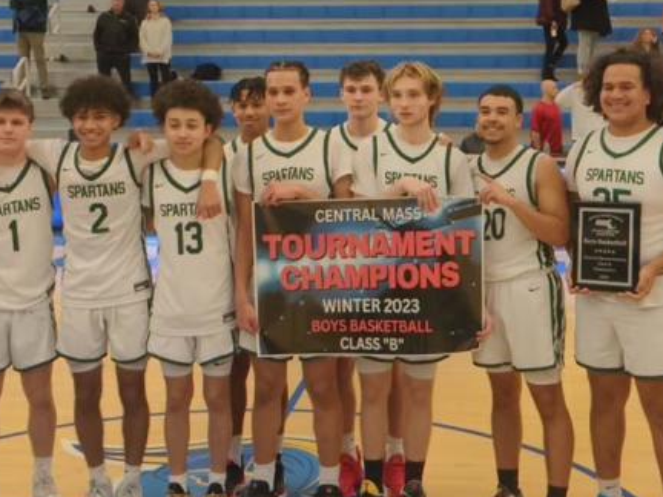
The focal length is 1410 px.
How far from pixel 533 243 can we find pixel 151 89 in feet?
45.1

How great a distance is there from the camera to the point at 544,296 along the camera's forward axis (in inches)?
209

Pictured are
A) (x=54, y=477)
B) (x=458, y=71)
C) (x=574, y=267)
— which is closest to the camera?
(x=574, y=267)

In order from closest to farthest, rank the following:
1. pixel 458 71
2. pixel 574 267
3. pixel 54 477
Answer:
pixel 574 267 → pixel 54 477 → pixel 458 71

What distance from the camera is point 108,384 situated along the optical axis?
839cm

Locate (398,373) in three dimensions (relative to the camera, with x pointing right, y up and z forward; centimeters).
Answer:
(27, -50, 566)

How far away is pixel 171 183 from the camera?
18.0 feet

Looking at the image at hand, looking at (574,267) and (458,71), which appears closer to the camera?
(574,267)

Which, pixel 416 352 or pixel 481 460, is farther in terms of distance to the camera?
pixel 481 460

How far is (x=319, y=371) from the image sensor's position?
18.1 ft

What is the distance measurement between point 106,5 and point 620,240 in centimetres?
1633

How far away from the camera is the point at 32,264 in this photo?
5.52 m

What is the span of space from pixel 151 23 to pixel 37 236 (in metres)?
12.5

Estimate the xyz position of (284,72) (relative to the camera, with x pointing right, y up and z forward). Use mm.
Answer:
(-180, 676, 5450)

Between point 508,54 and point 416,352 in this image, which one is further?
point 508,54

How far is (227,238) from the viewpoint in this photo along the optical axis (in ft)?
18.1

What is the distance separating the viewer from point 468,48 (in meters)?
19.6

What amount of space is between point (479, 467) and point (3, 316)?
2345 millimetres

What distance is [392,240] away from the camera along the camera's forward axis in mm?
5337

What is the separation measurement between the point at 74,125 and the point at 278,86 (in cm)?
89

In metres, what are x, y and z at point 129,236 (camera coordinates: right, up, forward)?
(-0.78, 0.04, 5.52)

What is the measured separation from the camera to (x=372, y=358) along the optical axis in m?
5.45

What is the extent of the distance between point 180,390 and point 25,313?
67cm
